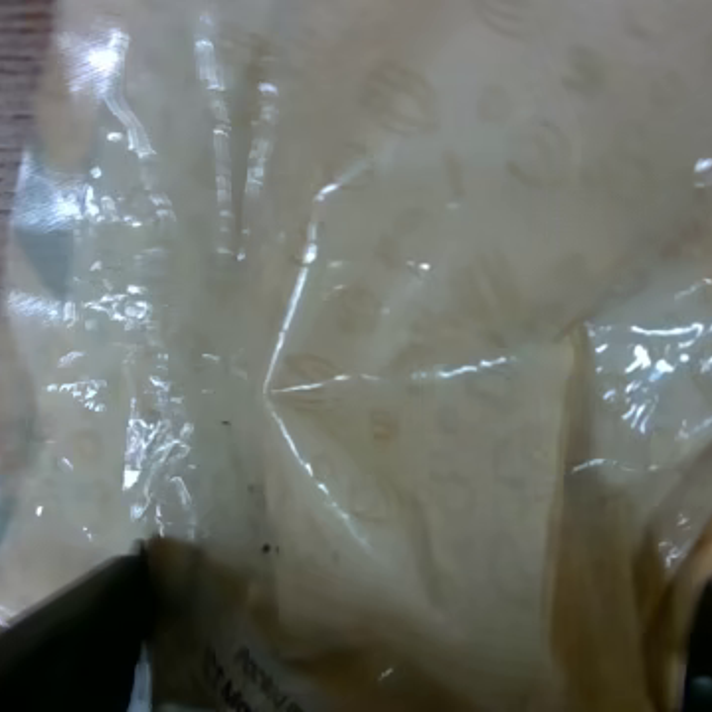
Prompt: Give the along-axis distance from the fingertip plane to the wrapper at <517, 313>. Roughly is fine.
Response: about 2 cm

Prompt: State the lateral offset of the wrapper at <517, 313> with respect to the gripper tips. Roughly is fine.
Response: 2 cm right

